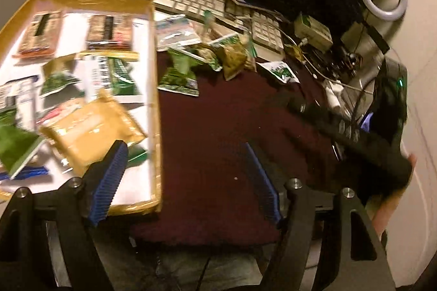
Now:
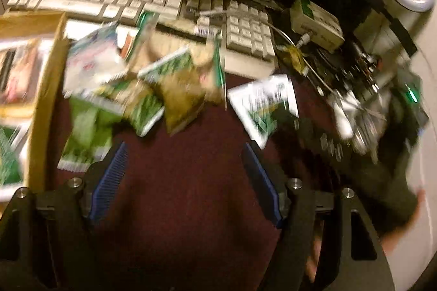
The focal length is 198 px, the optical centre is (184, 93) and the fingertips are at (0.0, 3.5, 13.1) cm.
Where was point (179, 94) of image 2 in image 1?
[234, 54]
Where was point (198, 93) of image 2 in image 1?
[244, 57]
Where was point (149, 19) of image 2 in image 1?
[210, 15]
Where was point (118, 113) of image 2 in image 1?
[201, 61]
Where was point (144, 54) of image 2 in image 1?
[208, 34]
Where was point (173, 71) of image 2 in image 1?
[230, 42]
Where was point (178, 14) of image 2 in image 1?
[223, 16]
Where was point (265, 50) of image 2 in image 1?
[277, 45]
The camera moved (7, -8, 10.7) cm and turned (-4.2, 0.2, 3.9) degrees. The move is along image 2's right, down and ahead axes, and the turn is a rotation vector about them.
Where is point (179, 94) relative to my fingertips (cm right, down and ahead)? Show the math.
Match in image 1: (234, 54)
Lens distortion: small
Corrected for the turn = (234, 54) rotated by (4.2, -0.2, -3.9) degrees = (231, 35)
Shift in y = 35 - 94 = -59 px
Pixels from centre = 35 - 93 = -58 px
Depth = (focal length × move down - pixels from centre × move ahead) / shift = (198 × (-8) - (-58) × 10.7) / (-59) = (-1584 - (-620.6)) / (-59) = -963.4 / (-59) = 16.3 cm
Right of the camera = (x - centre x) × depth / focal length = (179 - 184) × 16.3 / 198 = -0.4 cm
Down from the camera = (y - centre y) × depth / focal length = (94 - 93) × 16.3 / 198 = 0.1 cm
From the fingertips = (right, down, depth) - fingertips = (-0.4, 0.1, 16.3) - (0.0, 3.5, 13.1) = (-0.4, -3.4, 3.2) cm
If I closed now, would that point be between the fingertips? no
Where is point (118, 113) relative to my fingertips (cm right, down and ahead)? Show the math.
Match in image 1: (201, 61)
Lens distortion: small
Corrected for the turn = (201, 61) rotated by (4.2, -0.2, -3.9) degrees = (198, 45)
Shift in x = 198 - 118 = 80 px
Pixels from centre = 198 - 184 = 14 px
Depth = (focal length × move right - pixels from centre × move ahead) / shift = (198 × 7 - 14 × 10.7) / 80 = (1386 - 149.8) / 80 = 1236.2 / 80 = 15.5 cm
Right of the camera ≈ -5.4 cm
Down from the camera ≈ 1.6 cm
From the fingertips = (right, down, depth) - fingertips = (-5.4, 1.6, 15.5) - (0.0, 3.5, 13.1) = (-5.4, -1.9, 2.4) cm
If I closed now, would that point be between the fingertips? no
